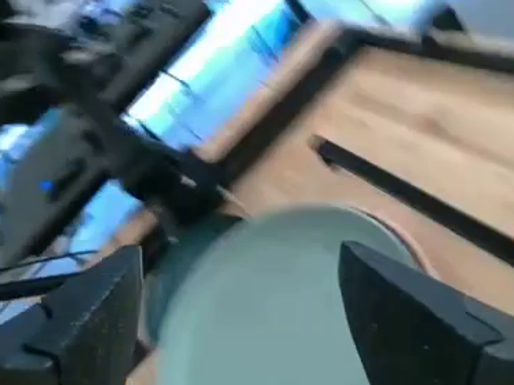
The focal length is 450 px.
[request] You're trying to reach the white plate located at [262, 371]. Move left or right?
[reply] Right, as far as I can tell.
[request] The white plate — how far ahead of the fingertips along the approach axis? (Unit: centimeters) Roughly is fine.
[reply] Looks like 13 centimetres.
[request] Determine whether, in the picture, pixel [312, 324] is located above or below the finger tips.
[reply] Pixel [312, 324] appears below the finger tips in the picture.
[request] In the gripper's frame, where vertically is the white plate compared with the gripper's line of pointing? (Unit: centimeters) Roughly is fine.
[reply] Should be 16 centimetres down.
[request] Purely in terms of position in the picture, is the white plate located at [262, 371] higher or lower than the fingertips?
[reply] The white plate located at [262, 371] is lower in the picture.
